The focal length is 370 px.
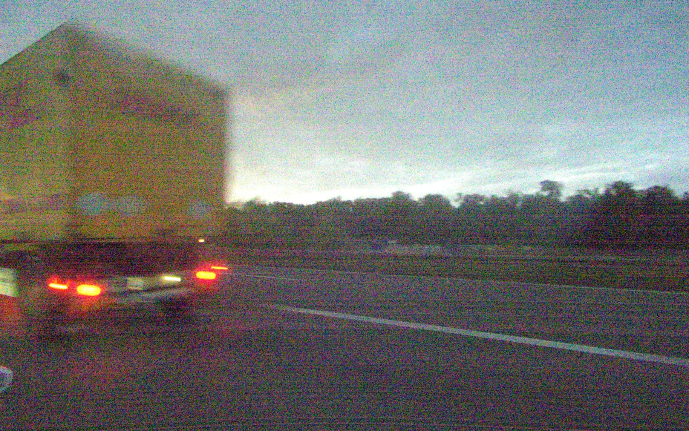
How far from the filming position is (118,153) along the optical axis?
4.06 metres

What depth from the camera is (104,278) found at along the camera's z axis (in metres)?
4.45

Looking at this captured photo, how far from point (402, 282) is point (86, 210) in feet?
28.2

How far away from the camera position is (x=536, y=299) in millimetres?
8118

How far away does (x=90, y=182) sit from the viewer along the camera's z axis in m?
4.24

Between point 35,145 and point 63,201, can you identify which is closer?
point 63,201

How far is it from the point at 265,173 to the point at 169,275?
7.76 ft

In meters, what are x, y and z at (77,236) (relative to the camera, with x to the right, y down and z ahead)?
(-3.17, 0.25, 4.35)

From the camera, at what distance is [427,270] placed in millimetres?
13496

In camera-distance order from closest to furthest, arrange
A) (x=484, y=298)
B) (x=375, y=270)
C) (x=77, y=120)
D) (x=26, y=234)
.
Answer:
(x=77, y=120)
(x=26, y=234)
(x=484, y=298)
(x=375, y=270)

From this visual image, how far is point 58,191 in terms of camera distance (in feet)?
15.3

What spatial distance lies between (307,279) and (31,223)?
7415mm

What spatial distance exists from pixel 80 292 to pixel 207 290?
172cm

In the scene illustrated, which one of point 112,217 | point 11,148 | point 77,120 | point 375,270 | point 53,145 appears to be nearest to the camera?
point 112,217

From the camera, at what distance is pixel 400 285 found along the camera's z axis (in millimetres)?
10251

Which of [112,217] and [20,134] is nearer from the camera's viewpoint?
[112,217]

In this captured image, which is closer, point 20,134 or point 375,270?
point 20,134

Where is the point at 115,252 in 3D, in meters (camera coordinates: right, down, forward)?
(-2.85, 0.45, 4.57)

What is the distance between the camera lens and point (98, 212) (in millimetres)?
4124

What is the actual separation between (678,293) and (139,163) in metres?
12.4

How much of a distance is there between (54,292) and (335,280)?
7.65 m

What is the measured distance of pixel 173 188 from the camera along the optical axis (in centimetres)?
471

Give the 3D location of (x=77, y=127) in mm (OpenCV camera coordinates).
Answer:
(-3196, -1004, 4420)
